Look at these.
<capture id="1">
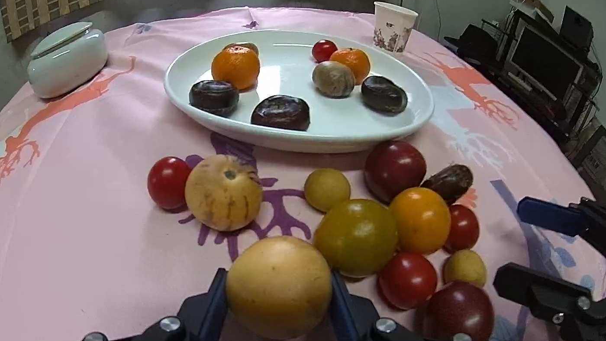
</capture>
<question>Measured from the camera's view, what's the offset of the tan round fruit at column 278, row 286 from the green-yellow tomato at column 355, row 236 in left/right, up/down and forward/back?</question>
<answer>3.4 centimeters left, then 1.7 centimeters down, then 1.8 centimeters back</answer>
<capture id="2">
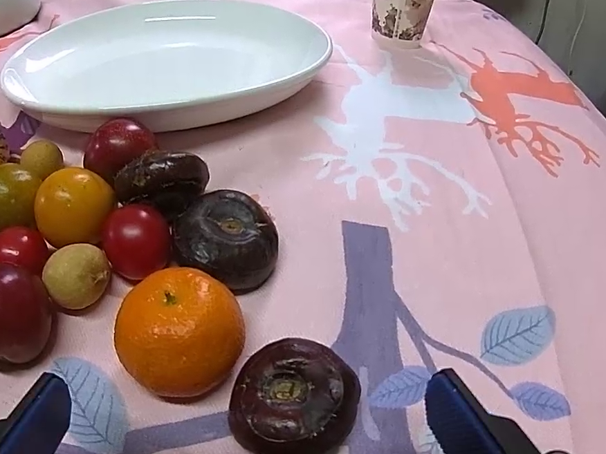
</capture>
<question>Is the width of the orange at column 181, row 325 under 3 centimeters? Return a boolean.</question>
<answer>false</answer>
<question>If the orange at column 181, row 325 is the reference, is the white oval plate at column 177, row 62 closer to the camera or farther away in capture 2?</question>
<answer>farther</answer>
